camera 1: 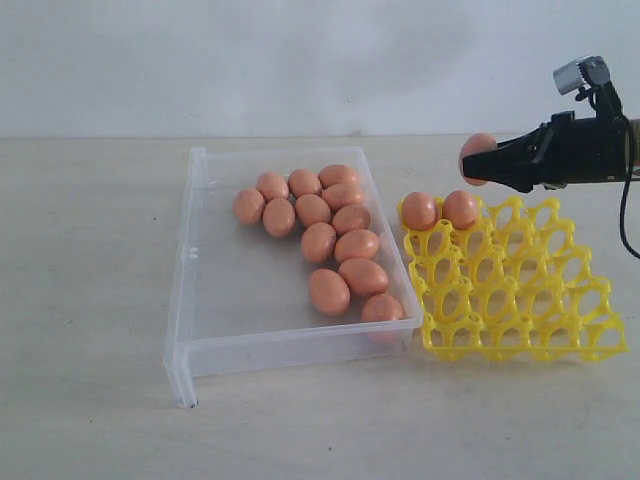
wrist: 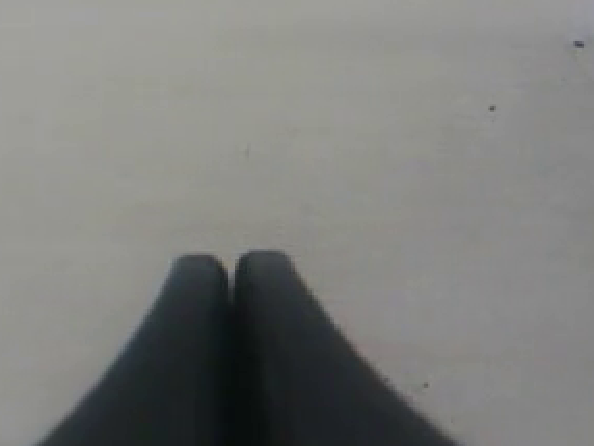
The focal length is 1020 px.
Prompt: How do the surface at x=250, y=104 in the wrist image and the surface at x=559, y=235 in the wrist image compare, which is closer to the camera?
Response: the surface at x=559, y=235 in the wrist image

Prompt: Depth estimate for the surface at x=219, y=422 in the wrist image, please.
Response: 8.6 cm

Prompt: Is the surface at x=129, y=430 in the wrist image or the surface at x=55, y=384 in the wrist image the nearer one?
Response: the surface at x=129, y=430 in the wrist image

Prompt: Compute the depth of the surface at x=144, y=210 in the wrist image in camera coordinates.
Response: 30.9 cm

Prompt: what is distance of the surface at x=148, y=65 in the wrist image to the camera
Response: 37.9 cm

